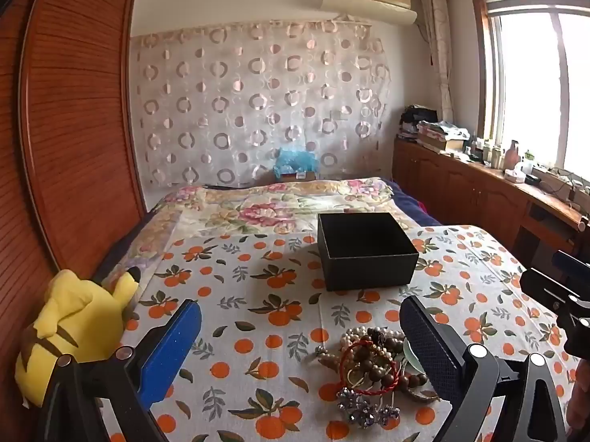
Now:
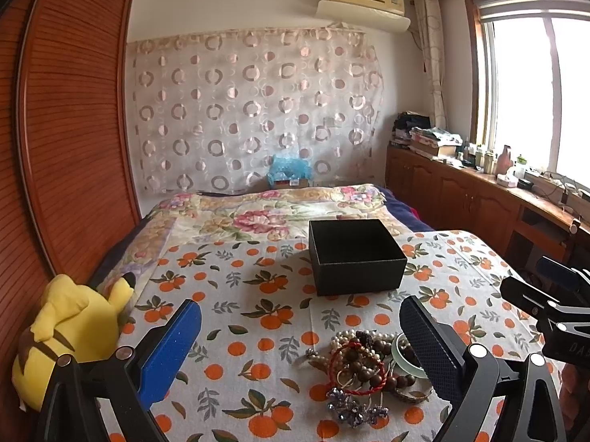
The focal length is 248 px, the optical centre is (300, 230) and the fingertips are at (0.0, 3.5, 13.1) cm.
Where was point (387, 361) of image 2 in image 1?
[398, 359]
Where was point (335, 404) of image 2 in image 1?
[346, 404]
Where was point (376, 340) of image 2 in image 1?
[388, 338]
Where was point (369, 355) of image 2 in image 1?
[381, 353]
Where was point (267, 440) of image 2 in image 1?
[275, 441]
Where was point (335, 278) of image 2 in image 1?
[345, 273]
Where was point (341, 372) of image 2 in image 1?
[351, 370]
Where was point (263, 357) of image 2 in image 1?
[271, 355]
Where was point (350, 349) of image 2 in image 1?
[361, 346]
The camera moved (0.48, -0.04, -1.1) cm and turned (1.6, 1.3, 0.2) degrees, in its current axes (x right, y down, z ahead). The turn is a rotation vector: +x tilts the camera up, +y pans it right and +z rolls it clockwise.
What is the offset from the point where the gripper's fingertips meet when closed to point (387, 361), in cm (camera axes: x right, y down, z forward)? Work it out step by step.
Same point in image 1: (398, 359)
Lens distortion: too large to triangulate
Depth by eye ≈ 23.4 cm
Right of the camera ≈ 9.5 cm
Down from the camera ≈ 14.4 cm
From the fingertips = (right, down, depth) - fingertips = (9.5, 14.4, 23.4) - (0.0, 3.5, 13.1) = (9.5, 10.9, 10.3) cm
Between the fingers? no
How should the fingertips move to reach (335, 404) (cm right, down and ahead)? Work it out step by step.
Same point in image 1: (346, 404)
Lens distortion: significant, but it mostly cancels in the depth
With the camera's turn undone = (346, 404) rotated by (-1.6, -1.3, -0.2) degrees = (342, 414)
Shift in y = 414 - 404 = 10 px
Pixels from centre = 414 - 230 = 184 px
Depth = (focal length × move down - pixels from centre × move ahead) / shift = (248 × (-0.04) - 184 × (-1.1)) / 10 = (-9.92 - (-202.4)) / 10 = 192.48 / 10 = 19.2 cm
Right of the camera ≈ 3.3 cm
Down from the camera ≈ 16.6 cm
From the fingertips = (right, down, depth) - fingertips = (3.3, 16.6, 19.2) - (0.0, 3.5, 13.1) = (3.3, 13.1, 6.1) cm
Between the fingers? no
